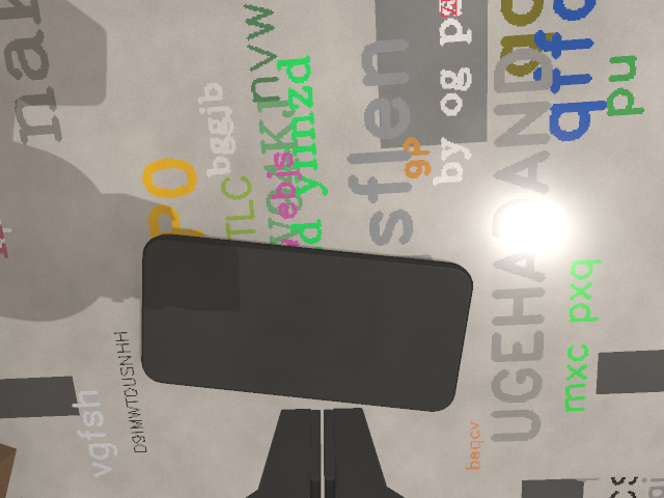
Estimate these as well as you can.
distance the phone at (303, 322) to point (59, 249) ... 126 mm
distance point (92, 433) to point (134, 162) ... 148 mm
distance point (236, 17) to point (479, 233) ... 148 mm
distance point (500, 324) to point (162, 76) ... 199 mm
